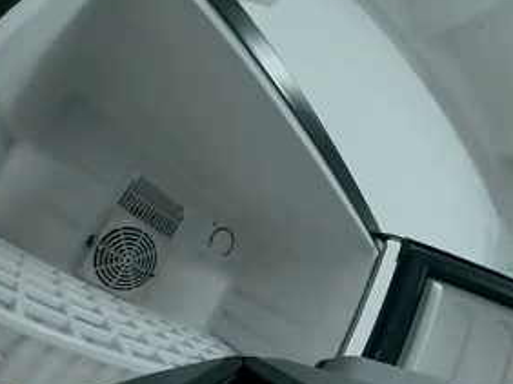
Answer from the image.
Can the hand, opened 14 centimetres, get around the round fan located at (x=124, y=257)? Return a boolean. True
